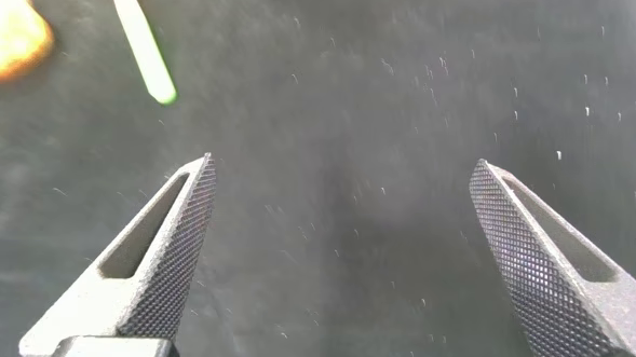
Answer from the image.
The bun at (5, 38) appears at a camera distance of 243 mm.
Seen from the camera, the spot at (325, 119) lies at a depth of 226 mm.
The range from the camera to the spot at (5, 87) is 240 mm.
